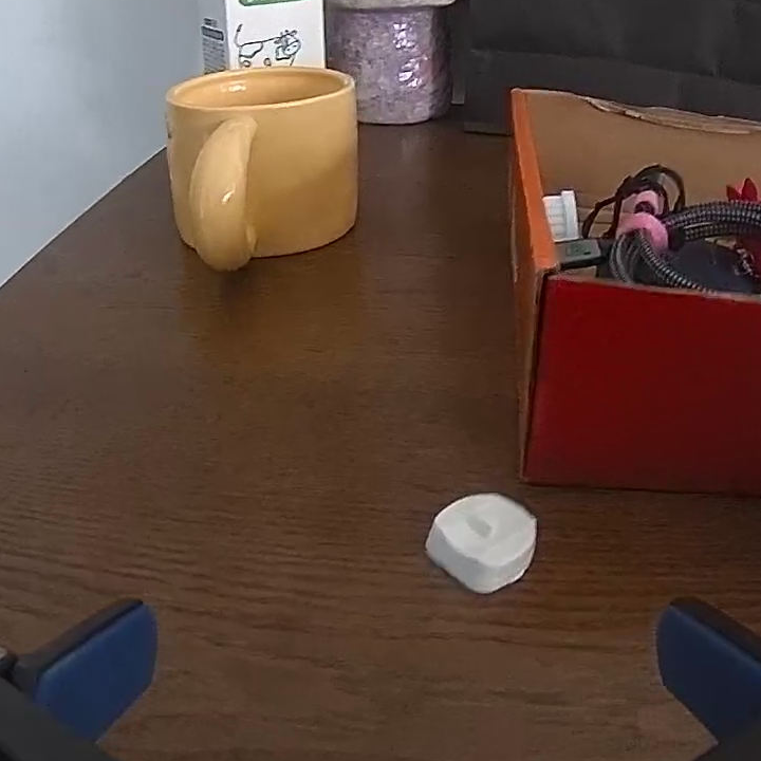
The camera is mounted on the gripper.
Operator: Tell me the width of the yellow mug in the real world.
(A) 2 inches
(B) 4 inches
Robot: (B)
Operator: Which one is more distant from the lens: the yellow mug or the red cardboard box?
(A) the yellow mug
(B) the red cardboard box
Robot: (A)
